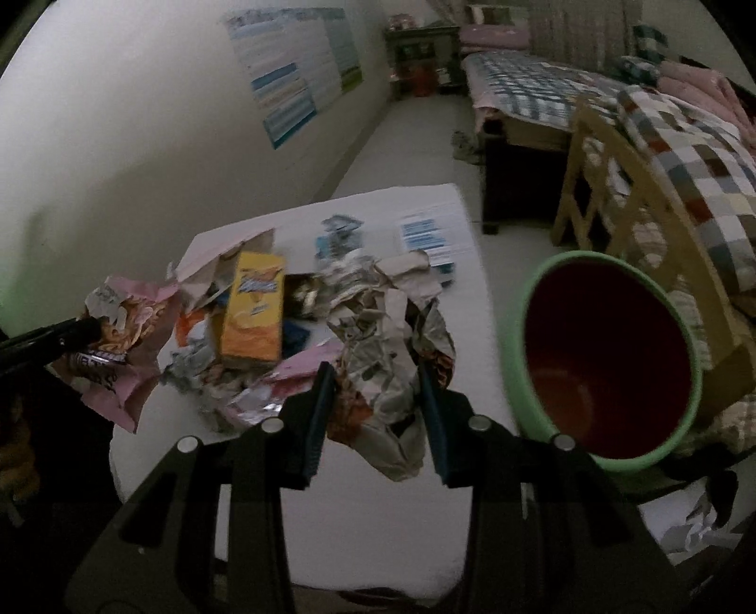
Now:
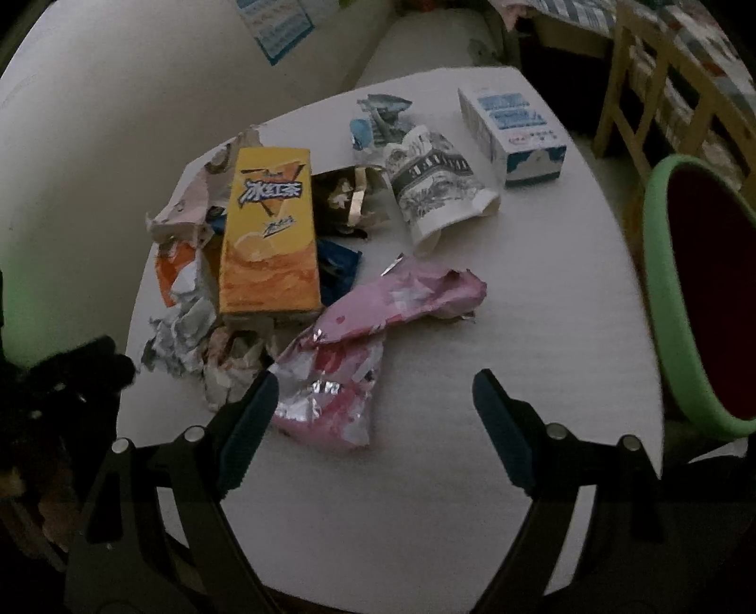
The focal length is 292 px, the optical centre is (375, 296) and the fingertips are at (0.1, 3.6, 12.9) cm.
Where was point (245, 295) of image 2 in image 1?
[236, 347]
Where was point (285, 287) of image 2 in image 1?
[259, 346]
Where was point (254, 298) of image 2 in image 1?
[241, 349]
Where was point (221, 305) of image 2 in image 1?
[221, 351]
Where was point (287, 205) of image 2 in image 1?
[267, 296]
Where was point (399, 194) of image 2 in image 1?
[336, 295]
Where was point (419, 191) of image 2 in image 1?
[347, 295]
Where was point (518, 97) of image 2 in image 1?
[432, 223]
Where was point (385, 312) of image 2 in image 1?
[313, 366]
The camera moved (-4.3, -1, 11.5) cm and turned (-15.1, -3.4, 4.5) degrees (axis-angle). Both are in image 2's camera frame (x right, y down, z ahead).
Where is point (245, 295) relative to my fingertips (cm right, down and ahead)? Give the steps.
In image 1: (236, 347)
Lens distortion: too large to triangulate
Depth ≈ 14.4 cm
Right of the camera ≈ -6.9 cm
Down from the camera ≈ 0.0 cm
Offset = (right, down, depth) - fingertips = (-6.9, 0.0, 14.4) - (0.1, 3.6, 12.9) = (-7.0, -3.6, 1.5) cm
Between the fingers? no
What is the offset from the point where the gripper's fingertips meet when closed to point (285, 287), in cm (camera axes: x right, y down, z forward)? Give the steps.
In image 1: (259, 346)
Lens distortion: too large to triangulate
Depth ≈ 15.3 cm
Right of the camera ≈ -4.9 cm
Down from the camera ≈ -0.5 cm
Offset = (right, down, depth) - fingertips = (-4.9, -0.5, 15.3) - (0.1, 3.6, 12.9) = (-5.0, -4.1, 2.4) cm
Between the fingers? no
